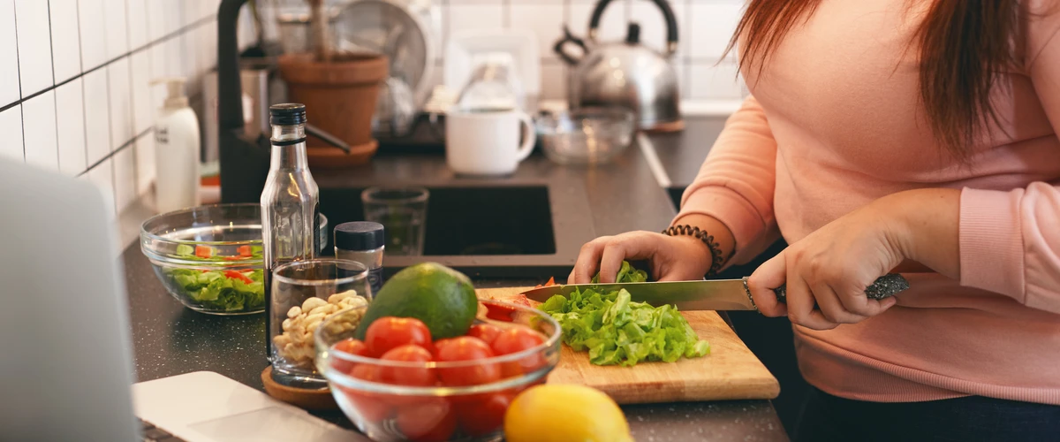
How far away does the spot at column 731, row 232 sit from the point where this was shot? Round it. ~61 in.
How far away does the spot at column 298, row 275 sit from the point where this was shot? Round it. ~50 in.
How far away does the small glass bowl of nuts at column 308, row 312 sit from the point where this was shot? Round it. ~48 in.
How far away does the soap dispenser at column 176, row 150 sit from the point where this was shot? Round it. ~72 in.
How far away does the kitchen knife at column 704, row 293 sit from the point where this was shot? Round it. ~54 in.
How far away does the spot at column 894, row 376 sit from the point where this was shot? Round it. ~54 in.
